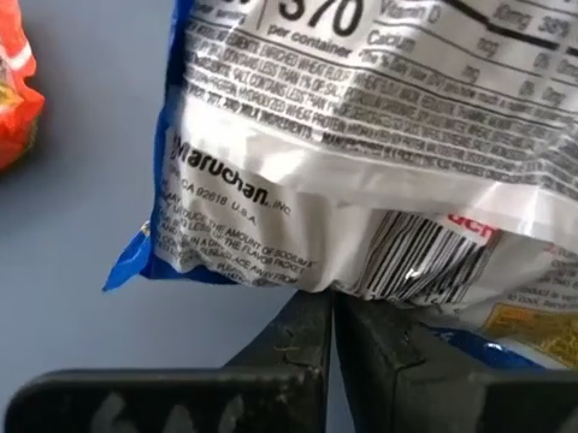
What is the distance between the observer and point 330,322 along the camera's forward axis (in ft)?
0.25

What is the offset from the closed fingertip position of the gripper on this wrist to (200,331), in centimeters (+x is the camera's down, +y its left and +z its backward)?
(1.5, 3.9, -1.0)

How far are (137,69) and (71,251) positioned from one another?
93mm

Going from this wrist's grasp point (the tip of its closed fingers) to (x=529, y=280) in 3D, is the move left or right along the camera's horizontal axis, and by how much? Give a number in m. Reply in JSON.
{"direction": "right", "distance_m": 0.037}

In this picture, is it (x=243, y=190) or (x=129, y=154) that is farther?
(x=129, y=154)

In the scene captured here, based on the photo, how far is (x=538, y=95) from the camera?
0.07 metres

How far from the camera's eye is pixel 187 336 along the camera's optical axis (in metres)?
0.12

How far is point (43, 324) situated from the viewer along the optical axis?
4.83 inches

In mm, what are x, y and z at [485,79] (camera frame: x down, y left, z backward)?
(-24, -34, -67)

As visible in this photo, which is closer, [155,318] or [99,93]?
[155,318]

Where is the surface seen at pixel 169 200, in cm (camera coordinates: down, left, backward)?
(-0.3, 2.4, -7.9)

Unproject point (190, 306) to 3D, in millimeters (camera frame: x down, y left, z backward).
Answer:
(28, 31, -123)

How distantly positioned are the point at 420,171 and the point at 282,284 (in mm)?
38

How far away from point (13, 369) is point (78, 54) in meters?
0.14

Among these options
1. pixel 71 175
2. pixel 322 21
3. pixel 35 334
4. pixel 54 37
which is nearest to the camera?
pixel 322 21

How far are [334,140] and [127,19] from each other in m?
0.18

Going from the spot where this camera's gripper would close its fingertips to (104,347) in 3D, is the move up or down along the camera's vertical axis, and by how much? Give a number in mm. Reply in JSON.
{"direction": "down", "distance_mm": 19}

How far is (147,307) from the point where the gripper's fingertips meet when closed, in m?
0.06

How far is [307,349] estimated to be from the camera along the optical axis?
0.208 ft

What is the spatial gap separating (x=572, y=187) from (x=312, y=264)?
0.05 m

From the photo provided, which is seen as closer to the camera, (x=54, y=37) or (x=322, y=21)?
(x=322, y=21)

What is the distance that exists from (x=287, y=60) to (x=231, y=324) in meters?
0.08

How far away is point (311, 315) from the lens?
0.08m

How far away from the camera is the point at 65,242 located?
5.41 inches

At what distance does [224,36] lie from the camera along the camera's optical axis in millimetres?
69

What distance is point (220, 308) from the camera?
0.400ft

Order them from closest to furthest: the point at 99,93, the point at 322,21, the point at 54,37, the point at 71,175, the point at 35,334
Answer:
the point at 322,21 < the point at 35,334 < the point at 71,175 < the point at 99,93 < the point at 54,37
